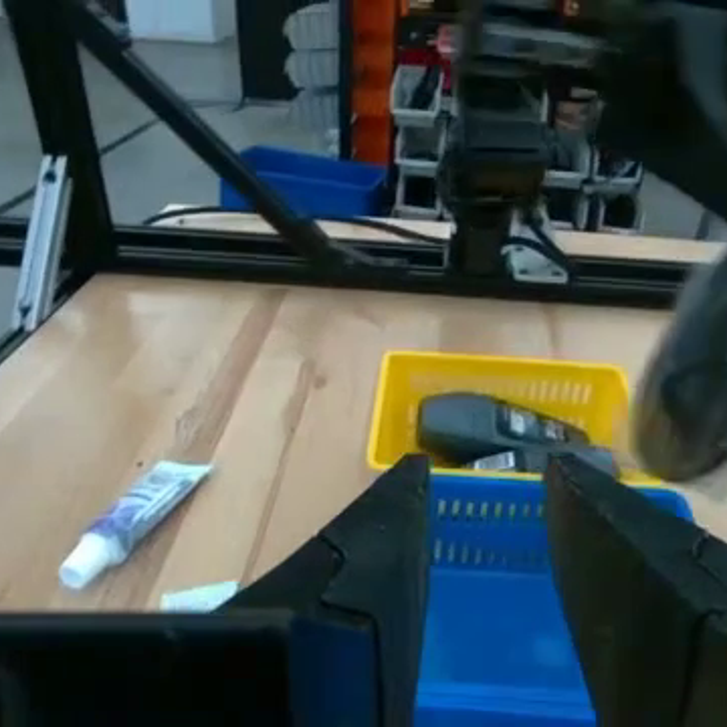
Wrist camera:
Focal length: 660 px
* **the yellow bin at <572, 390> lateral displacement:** Right: 8.5cm
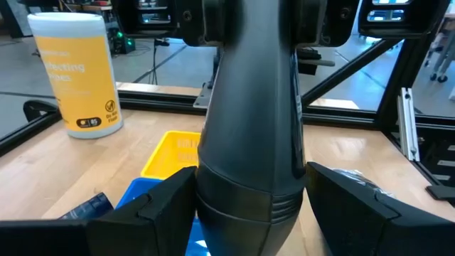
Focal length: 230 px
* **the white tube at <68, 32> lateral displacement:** Left: 26.0cm
